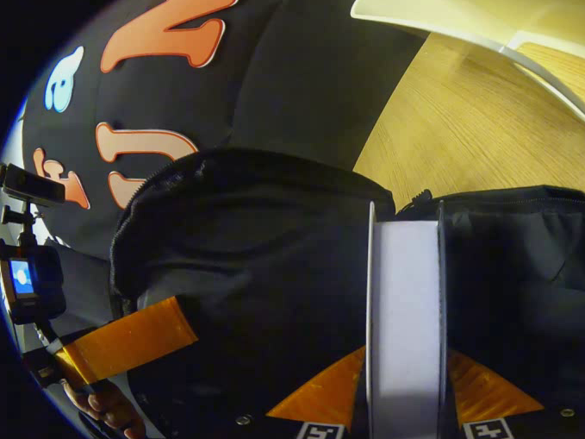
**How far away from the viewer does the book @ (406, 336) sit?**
Estimated at 8.9 centimetres.

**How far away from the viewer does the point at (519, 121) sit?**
Estimated at 16.9 centimetres.

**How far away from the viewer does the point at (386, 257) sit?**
Estimated at 10.8 centimetres.

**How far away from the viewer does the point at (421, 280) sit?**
Estimated at 9.6 centimetres.

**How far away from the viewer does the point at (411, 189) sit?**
Estimated at 35.9 centimetres.

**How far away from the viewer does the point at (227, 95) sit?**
Estimated at 50.6 centimetres.

